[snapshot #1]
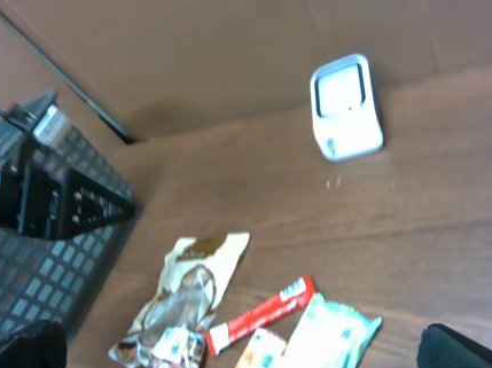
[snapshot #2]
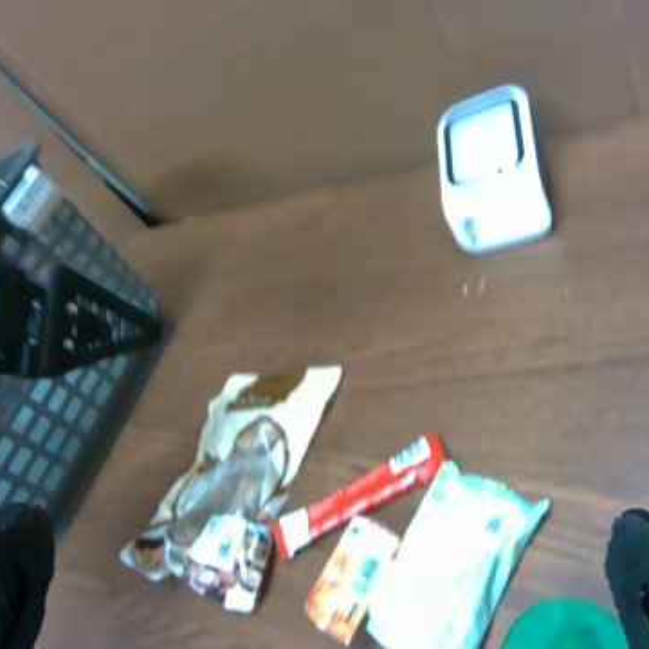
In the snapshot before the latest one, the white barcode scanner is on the right.
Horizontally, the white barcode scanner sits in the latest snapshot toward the right.
